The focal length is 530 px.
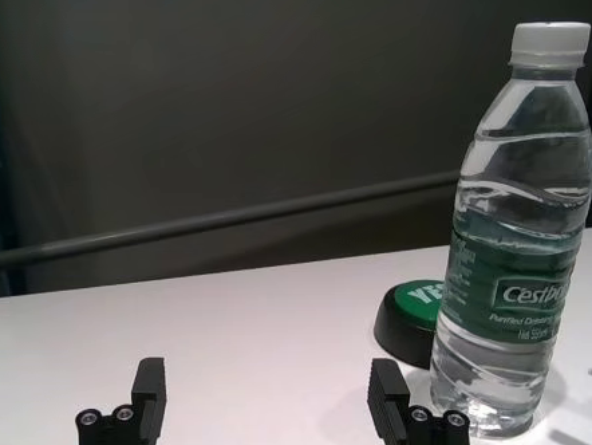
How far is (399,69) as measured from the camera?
1.067 meters

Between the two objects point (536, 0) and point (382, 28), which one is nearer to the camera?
point (382, 28)

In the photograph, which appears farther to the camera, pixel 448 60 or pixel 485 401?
pixel 448 60

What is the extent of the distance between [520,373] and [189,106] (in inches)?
28.61

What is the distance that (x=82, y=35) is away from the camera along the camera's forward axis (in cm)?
78.8

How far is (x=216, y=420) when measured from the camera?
1.107 feet

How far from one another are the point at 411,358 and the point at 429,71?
2.753 feet

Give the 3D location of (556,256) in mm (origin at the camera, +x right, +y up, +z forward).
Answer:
(134, -18, 286)

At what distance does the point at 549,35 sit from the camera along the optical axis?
260 mm

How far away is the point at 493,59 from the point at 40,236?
0.985 metres

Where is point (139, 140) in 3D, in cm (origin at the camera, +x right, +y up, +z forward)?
(-27.0, 14.2, 88.6)

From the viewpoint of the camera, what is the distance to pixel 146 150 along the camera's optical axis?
89.8 cm

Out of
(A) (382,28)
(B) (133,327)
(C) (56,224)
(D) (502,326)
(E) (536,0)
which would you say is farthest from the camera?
(E) (536,0)

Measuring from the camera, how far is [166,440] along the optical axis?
0.319 metres

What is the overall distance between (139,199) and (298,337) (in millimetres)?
585

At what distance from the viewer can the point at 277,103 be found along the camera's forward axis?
97.4cm

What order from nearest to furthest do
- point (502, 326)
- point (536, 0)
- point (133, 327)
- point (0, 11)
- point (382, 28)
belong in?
point (502, 326) → point (133, 327) → point (0, 11) → point (382, 28) → point (536, 0)

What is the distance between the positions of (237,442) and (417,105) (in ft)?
3.049

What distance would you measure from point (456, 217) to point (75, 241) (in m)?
0.612

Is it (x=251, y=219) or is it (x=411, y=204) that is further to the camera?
(x=411, y=204)

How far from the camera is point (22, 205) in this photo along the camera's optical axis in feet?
2.790

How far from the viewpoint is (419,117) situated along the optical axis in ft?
3.719

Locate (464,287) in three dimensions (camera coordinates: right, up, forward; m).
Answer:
(0.096, -0.038, 0.313)
